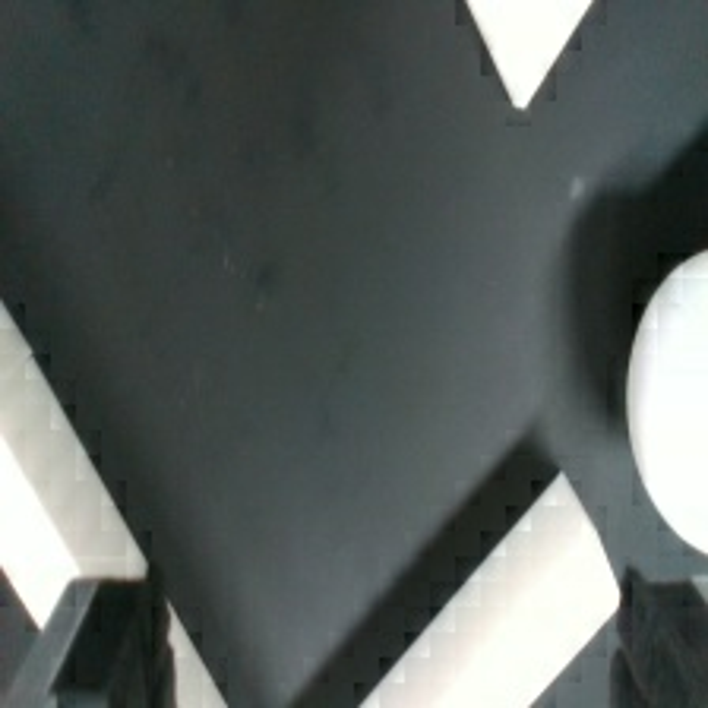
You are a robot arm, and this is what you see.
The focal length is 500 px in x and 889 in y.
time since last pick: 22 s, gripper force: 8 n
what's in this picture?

a few plain white objects are spread over a dark grey surface, with dark gripper fingers showing at the bottom corners.

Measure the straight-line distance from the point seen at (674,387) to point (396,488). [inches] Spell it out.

Four inches.

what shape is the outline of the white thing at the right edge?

rounded, like an oval

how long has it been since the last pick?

it's been 22 s since the last pick.

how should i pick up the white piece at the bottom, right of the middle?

close the gripper gently across its two long sides.

